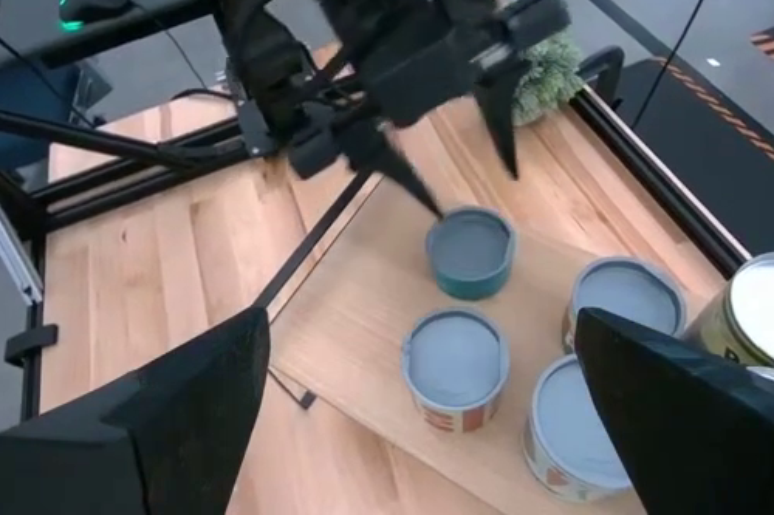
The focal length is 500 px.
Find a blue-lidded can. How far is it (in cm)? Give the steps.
Pixel: (471, 243)
Opposite edges: (428, 253), (514, 253)
Span in the image = 514 - 428 = 86 px
Actual span ~ 6.2 cm
Depth = focal length * actual span / span in the image = 500 * 6.2 / 86 = 36.0 cm
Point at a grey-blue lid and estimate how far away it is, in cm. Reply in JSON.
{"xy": [623, 285], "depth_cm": 31.2}
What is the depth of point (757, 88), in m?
1.730
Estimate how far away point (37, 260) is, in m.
0.649
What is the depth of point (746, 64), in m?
1.805
